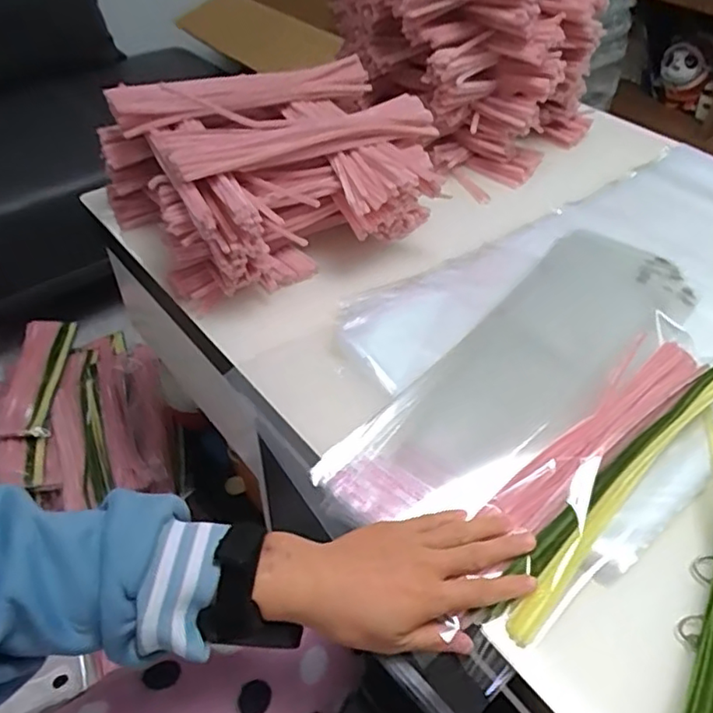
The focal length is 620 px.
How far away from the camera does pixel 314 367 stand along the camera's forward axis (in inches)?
22.30

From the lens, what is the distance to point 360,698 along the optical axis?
80.8 cm

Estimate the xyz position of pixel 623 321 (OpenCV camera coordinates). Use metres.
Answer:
(0.263, -0.034, 0.605)

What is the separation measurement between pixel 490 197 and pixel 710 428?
1.389ft

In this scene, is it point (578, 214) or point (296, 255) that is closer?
point (296, 255)

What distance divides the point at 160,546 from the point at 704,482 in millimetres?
400

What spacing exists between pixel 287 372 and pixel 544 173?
0.515m

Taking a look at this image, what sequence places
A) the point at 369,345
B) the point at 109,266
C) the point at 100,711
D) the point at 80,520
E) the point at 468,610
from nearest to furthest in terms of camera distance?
the point at 80,520 < the point at 468,610 < the point at 100,711 < the point at 369,345 < the point at 109,266

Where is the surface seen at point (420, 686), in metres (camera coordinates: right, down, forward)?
(0.042, 0.214, 0.399)

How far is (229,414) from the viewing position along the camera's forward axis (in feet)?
3.610

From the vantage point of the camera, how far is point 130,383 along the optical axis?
1.136m

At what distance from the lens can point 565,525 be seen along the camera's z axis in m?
0.443

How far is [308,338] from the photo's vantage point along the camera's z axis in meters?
0.588

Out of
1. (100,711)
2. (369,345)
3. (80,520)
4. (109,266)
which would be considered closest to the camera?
(80,520)

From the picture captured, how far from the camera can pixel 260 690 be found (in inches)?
18.26

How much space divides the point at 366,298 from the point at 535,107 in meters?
0.389

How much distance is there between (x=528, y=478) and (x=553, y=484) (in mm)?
18

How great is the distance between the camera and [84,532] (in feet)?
1.158

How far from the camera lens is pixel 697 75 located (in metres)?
2.326

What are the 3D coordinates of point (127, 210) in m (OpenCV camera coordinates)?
(-0.269, -0.171, 0.723)

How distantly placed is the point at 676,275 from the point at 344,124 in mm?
393

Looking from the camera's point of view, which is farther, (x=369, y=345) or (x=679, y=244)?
(x=679, y=244)
